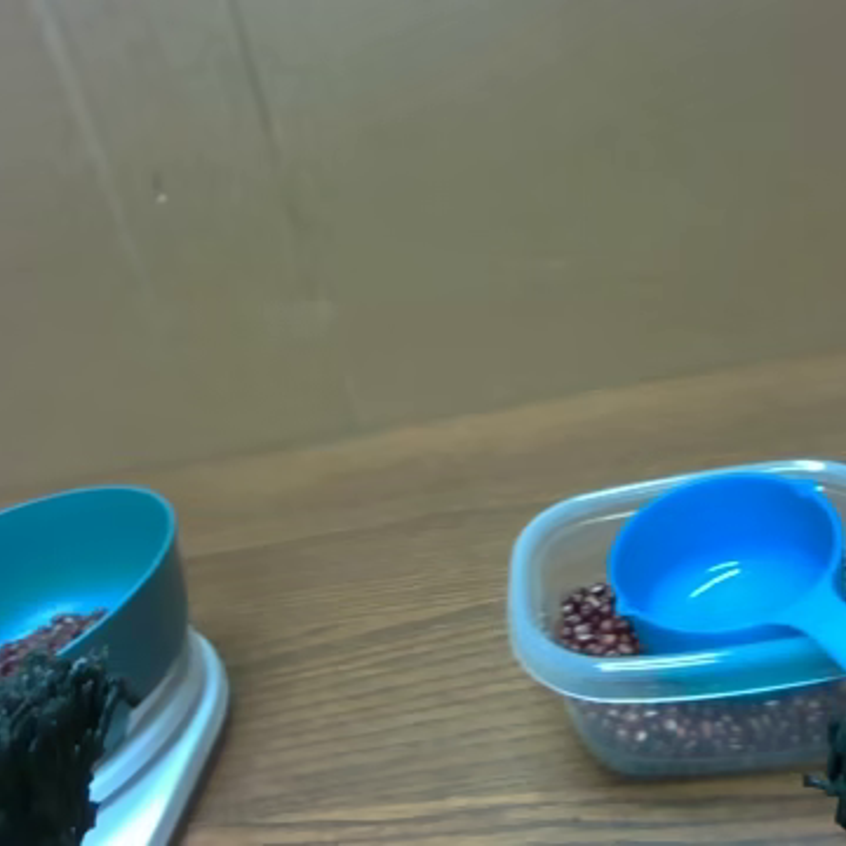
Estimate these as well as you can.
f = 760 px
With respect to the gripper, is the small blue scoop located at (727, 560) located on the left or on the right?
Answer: right
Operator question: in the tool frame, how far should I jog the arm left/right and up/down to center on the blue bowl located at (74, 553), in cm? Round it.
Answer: left 22 centimeters, down 16 centimeters
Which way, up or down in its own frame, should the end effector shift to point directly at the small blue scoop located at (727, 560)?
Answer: down
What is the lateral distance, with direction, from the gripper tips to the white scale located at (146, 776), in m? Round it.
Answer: left 0.14 meters
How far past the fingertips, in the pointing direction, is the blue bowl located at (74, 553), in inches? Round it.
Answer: 10 inches
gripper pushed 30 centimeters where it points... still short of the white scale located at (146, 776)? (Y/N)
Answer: N
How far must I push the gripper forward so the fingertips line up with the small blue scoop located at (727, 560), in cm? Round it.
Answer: 20 centimeters
